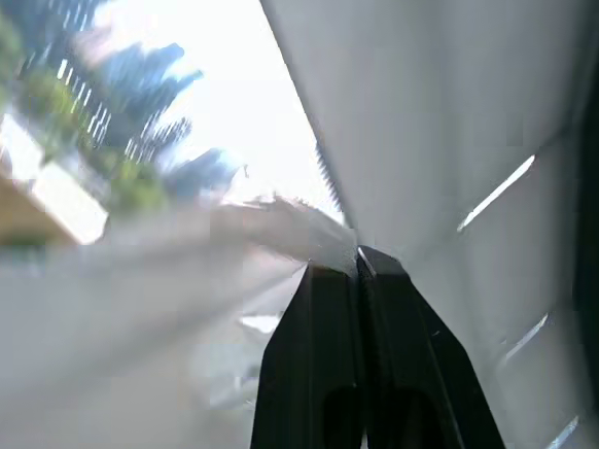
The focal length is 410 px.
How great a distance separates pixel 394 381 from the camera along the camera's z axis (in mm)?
61

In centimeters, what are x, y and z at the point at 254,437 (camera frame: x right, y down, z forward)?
(-0.6, 3.1, 5.8)

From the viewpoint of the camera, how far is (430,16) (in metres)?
0.85

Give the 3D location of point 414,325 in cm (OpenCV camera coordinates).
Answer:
(2.0, 1.8, 7.0)

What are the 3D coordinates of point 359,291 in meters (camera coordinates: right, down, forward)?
(0.012, 0.013, 0.081)

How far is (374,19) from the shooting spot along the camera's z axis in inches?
32.06

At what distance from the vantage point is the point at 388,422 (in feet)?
0.21

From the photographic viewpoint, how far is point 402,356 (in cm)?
6.4

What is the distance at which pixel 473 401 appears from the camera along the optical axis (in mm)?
62

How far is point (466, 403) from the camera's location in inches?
2.42

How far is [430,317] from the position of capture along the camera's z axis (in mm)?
74

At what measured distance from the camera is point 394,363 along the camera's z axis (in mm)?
63
